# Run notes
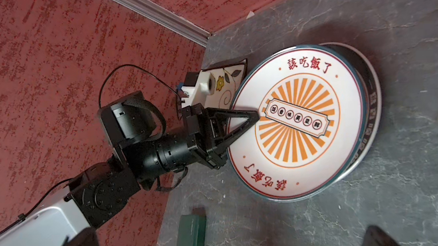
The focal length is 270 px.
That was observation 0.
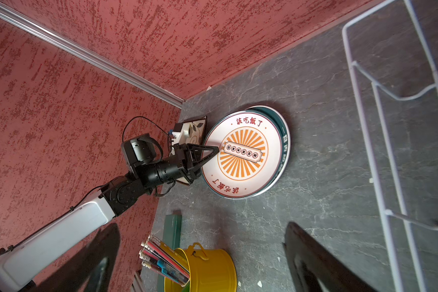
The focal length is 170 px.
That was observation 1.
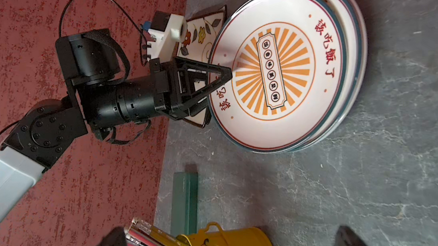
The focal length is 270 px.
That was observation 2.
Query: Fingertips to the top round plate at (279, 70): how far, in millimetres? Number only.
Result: 278
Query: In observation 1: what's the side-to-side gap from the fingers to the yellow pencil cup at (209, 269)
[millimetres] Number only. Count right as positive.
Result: 21
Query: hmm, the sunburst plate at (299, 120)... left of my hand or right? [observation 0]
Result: right
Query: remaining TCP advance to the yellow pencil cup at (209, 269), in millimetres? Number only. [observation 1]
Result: 113
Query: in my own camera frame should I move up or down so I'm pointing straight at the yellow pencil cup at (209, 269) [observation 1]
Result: down
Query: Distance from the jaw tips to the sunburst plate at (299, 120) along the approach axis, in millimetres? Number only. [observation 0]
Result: 267
